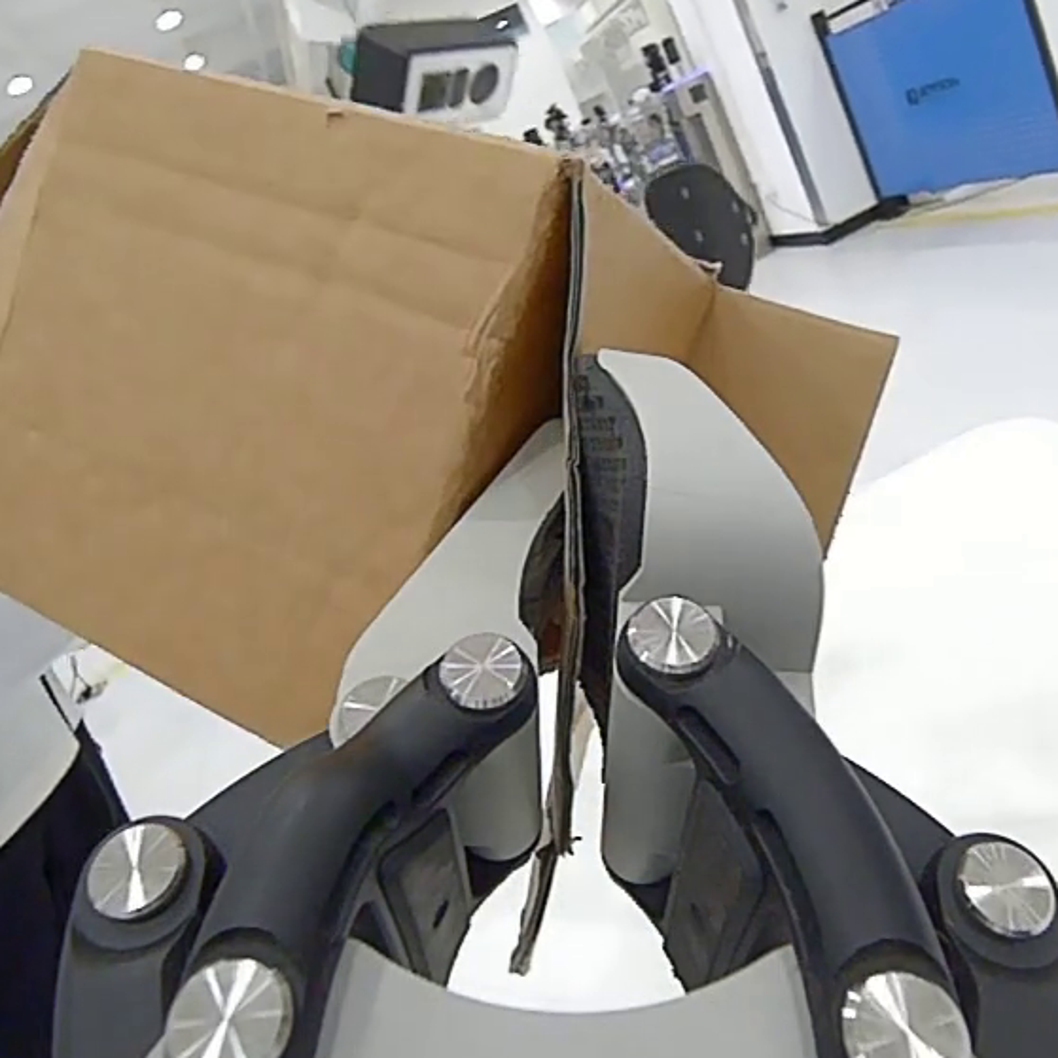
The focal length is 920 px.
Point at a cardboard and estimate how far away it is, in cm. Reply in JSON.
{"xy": [233, 341], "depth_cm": 13.5}
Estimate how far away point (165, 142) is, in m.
0.14
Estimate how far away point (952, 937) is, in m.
0.07
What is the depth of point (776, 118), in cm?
426.0
